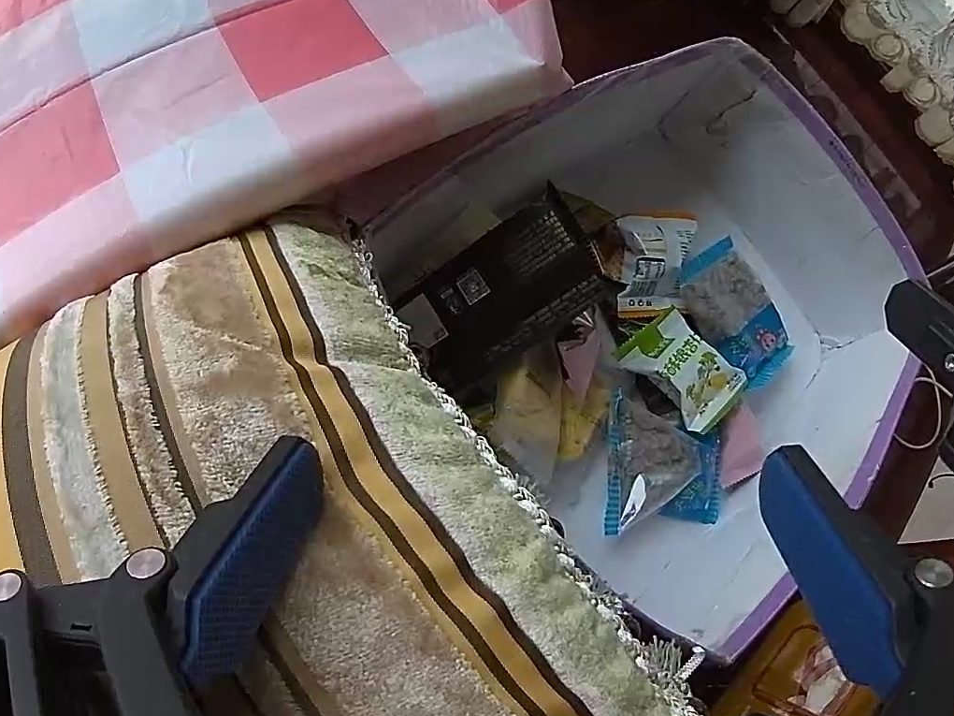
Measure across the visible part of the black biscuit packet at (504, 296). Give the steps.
True size ≈ 5.6 cm
Opposite edges: (469, 247), (536, 342)
Apparent size = √((536 - 469)² + (342 - 247)²) = 116 px
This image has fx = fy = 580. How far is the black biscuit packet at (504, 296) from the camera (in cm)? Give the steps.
Distance from the camera = focal length · true size / apparent size = 580 · 5.6 / 116 = 28.0 cm
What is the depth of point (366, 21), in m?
0.212
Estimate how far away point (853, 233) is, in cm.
37.5
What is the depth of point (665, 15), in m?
1.343
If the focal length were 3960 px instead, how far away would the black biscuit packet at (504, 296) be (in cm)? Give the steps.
Distance from the camera = focal length · true size / apparent size = 3960 · 5.6 / 116 = 191.2 cm
